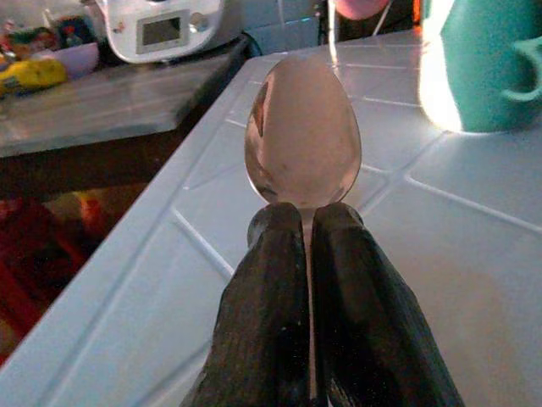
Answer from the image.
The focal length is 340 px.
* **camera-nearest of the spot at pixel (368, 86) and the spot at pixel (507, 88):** the spot at pixel (507, 88)
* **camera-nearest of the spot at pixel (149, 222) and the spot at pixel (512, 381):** the spot at pixel (512, 381)
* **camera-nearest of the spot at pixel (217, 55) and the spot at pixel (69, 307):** the spot at pixel (69, 307)
